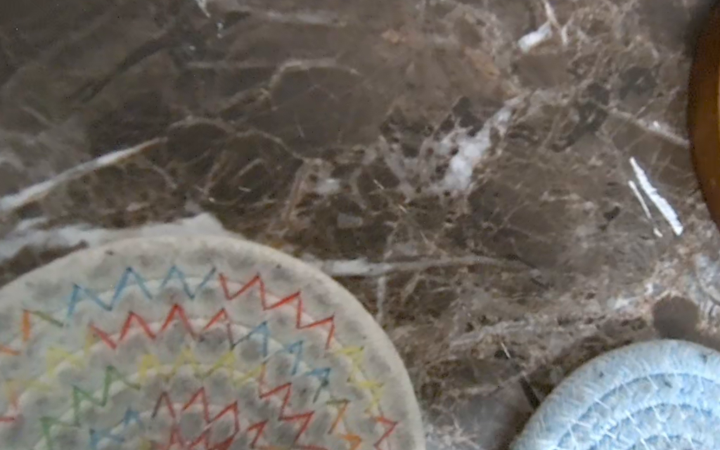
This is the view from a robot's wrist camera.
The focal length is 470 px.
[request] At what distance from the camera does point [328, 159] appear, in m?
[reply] Approx. 0.118 m.
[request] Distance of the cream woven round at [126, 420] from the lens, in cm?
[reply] Approx. 10.6 cm.
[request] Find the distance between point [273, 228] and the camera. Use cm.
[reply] Approx. 11.7 cm.
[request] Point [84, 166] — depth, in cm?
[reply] Approx. 11.4 cm.
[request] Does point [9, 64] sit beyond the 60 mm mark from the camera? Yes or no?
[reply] Yes.
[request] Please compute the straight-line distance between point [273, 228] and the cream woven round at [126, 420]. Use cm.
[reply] Approx. 4.6 cm.
